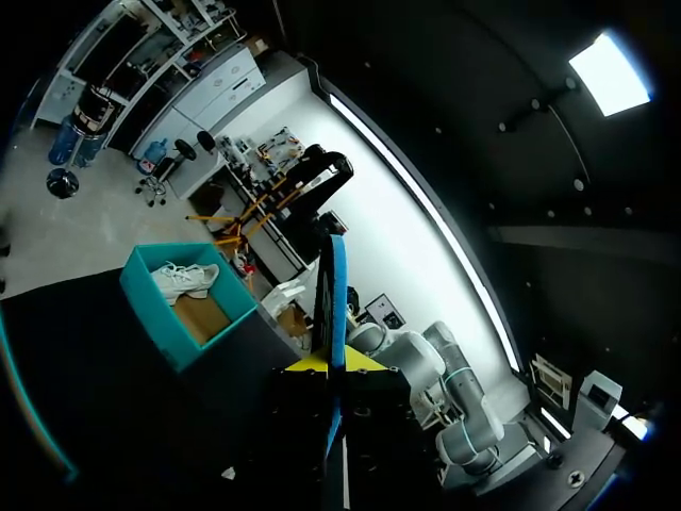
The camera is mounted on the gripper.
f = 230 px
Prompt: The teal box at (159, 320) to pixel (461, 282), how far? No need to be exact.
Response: 3.8 m

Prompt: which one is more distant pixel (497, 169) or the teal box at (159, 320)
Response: pixel (497, 169)

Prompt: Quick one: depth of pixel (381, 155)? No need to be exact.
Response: 3.1 m

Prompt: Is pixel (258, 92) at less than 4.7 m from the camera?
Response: yes

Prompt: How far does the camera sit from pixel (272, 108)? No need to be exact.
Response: 2.8 m

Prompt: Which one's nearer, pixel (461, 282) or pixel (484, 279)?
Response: pixel (484, 279)

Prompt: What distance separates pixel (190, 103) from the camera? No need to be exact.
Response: 1.7 m

